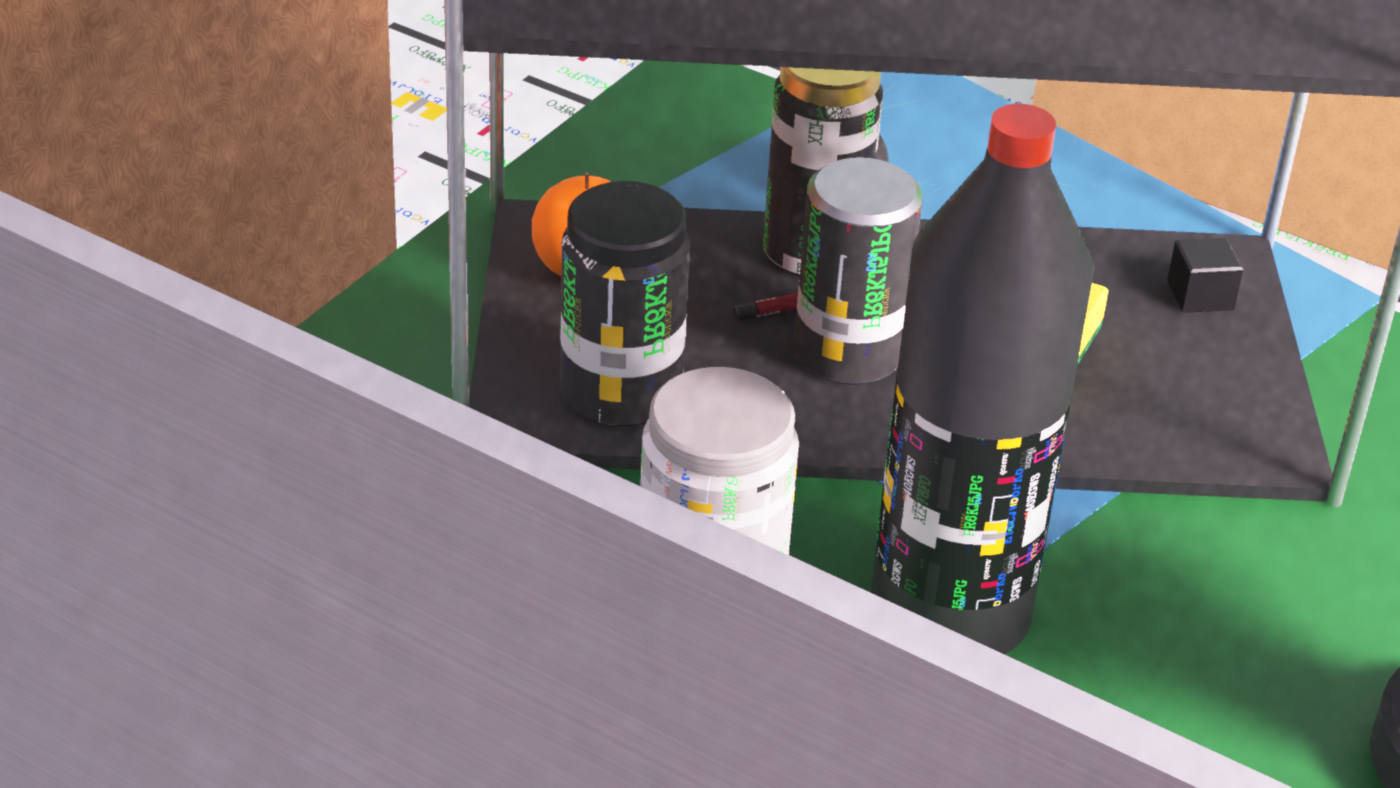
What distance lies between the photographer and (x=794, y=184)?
1522 mm

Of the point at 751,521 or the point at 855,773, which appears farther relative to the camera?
the point at 751,521

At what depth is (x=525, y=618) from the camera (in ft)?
3.551

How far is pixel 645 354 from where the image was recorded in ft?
4.623

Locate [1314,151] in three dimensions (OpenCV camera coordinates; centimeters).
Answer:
(71.0, -28.0, 290.5)

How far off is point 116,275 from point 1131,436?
61.9 cm

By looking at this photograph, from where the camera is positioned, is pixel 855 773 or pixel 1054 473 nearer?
pixel 855 773

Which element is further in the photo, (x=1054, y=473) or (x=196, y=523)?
(x=1054, y=473)

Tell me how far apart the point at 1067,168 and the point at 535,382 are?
43.2cm

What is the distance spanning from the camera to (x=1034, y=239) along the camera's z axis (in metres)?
1.172

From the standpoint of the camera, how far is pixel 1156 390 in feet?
4.906

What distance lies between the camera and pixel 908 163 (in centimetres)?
168.8

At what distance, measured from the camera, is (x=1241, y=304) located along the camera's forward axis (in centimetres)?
156.6

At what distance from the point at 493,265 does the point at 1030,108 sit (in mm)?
485

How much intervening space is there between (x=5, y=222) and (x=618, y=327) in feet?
1.212

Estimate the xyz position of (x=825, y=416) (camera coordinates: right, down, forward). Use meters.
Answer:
(0.073, 0.013, 1.462)

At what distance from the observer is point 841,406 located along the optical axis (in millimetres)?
1470
